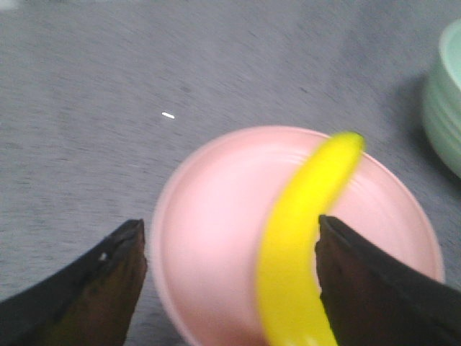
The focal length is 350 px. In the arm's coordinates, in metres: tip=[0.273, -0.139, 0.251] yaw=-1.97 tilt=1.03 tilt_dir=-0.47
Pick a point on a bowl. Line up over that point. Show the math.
Bowl: at (215, 203)
Spot straight below the gripper: (199, 338)
Error right in the picture ≈ 0.006 m
Error up in the picture ≈ 0.096 m
Picture right, in the arm's axes = (cos(yaw), sin(yaw)) = (cos(-1.97), sin(-1.97)) = (-0.389, -0.921)
Picture up, in the arm's axes = (-sin(yaw), cos(yaw)) = (0.921, -0.389)
Move = error right × picture right + error up × picture up = 0.006 × (-0.389, -0.921) + 0.096 × (0.921, -0.389) = (0.086, -0.043) m
Target = tip + move = (0.273, -0.139) + (0.086, -0.043) = (0.359, -0.182) m
Length of the move = √(0.086² + (-0.043)²) = 0.096 m
Lined up already (within 0.02 m)? 0.096 ≥ 0.02, so no
